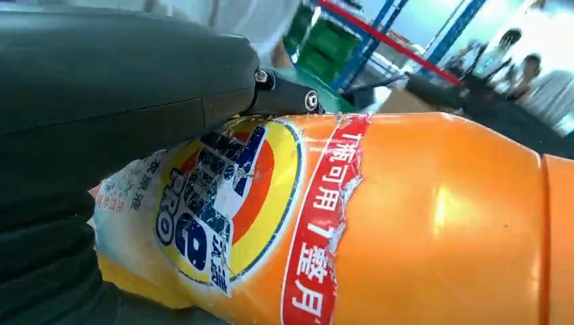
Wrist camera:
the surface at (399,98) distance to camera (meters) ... 0.68
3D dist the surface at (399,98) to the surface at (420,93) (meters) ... 0.05
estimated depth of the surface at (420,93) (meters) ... 0.65
